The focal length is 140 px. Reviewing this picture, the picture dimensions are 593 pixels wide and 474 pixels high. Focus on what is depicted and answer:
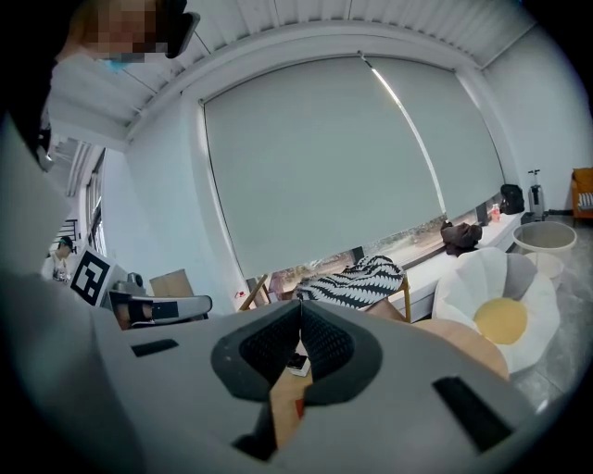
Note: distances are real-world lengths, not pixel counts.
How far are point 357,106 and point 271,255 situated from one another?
139.1 cm

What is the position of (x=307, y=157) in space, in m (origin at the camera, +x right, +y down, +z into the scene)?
(0.045, -0.532, 0.937)

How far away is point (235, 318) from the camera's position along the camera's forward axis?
6.8 centimetres

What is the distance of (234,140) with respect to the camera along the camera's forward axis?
0.973m

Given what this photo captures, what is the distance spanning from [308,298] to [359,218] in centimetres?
65.2

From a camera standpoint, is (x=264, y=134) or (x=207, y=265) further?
(x=264, y=134)

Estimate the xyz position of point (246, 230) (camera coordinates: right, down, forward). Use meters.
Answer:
(-0.407, -0.012, 1.016)

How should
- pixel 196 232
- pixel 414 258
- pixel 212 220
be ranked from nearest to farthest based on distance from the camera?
1. pixel 196 232
2. pixel 212 220
3. pixel 414 258

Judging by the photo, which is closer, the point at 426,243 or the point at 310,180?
the point at 310,180

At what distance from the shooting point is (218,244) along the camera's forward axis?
2.988 ft

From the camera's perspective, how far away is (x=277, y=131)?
940mm

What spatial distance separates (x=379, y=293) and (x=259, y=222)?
33.82 inches

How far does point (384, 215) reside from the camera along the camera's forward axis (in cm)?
91.9

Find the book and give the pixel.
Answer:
[299, 407]

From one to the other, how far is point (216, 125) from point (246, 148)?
18.39 inches

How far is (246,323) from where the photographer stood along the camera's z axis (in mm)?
65

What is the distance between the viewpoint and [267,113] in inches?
36.71

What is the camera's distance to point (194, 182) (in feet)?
2.659
